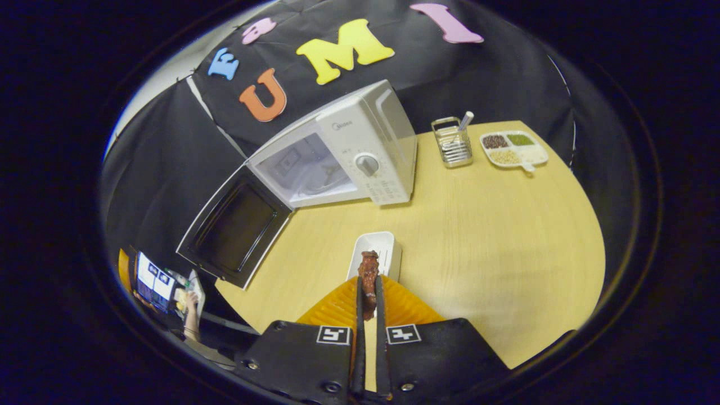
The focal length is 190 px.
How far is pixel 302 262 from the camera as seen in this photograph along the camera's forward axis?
0.394 meters

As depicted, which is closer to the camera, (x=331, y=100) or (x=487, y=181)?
(x=487, y=181)

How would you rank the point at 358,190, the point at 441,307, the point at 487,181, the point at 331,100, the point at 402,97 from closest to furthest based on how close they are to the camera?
the point at 441,307, the point at 487,181, the point at 358,190, the point at 402,97, the point at 331,100

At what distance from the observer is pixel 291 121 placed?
72.5cm

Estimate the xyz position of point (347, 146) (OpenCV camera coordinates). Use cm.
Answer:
(-2.4, -11.0, 27.7)

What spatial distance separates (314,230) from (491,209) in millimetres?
411

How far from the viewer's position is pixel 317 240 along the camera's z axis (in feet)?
1.394

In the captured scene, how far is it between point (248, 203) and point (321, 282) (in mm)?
346

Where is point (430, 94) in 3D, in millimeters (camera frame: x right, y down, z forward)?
(239, -448, 490)

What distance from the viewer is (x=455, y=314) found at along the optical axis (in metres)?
0.174

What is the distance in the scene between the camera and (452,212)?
0.297 metres

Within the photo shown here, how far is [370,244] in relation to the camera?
30.4cm

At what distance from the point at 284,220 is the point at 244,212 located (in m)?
0.139

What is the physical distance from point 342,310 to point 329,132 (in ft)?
0.880

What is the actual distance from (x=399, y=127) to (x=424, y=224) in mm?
232

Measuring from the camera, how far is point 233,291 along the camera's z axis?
1.464 ft

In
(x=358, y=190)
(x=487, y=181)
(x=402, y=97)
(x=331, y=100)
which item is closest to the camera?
(x=487, y=181)

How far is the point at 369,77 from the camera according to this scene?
0.510 m

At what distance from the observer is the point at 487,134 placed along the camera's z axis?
14.78 inches

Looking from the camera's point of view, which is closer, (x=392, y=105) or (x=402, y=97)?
(x=392, y=105)

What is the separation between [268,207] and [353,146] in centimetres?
38.9

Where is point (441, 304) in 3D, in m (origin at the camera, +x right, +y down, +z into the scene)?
(0.109, 0.152, 0.195)

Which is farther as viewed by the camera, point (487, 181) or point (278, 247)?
point (278, 247)
